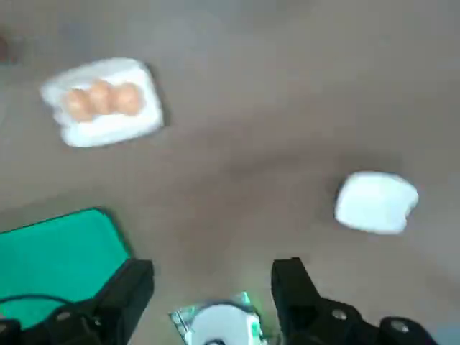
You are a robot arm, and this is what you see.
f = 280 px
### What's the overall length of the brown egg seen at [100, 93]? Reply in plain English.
2.1 in or so.

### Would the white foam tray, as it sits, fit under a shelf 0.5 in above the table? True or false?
False.

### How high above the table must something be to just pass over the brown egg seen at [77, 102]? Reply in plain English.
Its top is 1.4 in up.

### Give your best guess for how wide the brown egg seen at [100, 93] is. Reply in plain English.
I'd put it at 1.5 in.

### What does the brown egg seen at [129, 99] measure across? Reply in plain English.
Around 1.8 in, I'd say.

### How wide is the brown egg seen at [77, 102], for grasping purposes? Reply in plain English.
Close to 1.7 in.

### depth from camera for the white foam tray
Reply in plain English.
About 19.3 in.

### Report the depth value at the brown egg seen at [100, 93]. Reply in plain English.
Roughly 17.8 in from the viewpoint.

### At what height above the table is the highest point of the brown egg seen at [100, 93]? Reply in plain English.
It reaches 1.4 in.

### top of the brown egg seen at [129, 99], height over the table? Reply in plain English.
Its top is 1.5 in up.

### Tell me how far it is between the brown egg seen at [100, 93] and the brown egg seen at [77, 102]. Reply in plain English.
Just about 1.6 in.

